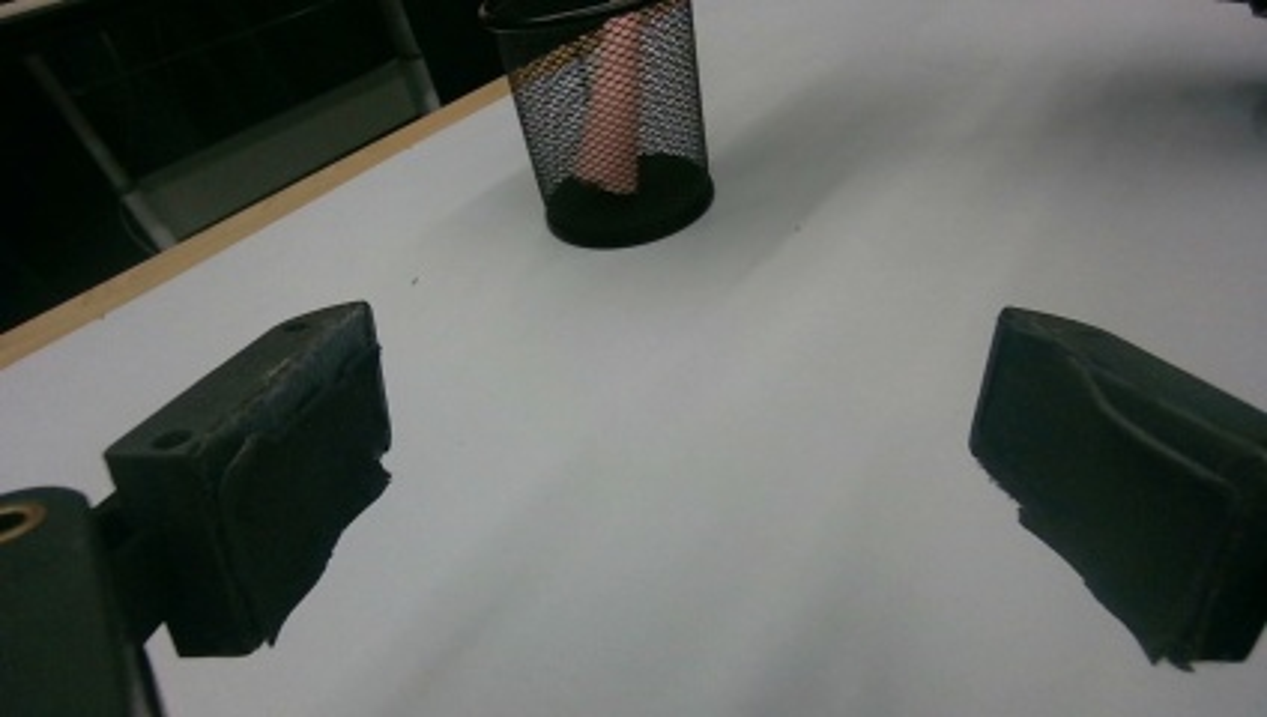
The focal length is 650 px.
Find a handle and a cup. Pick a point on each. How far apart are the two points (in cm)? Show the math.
Handle: at (614, 115), depth ≈ 25.8 cm
Cup: at (667, 192), depth ≈ 28.4 cm
Difference across the image ≈ 3.3 cm
Depth difference = 28.4 − 25.8 = 2.6 cm
Distance = √(difference across the image² + depth difference²) = √(3.3² + 2.6²) = 4.2 cm
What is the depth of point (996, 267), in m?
0.238
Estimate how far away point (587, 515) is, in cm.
18.5
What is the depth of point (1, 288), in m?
1.277
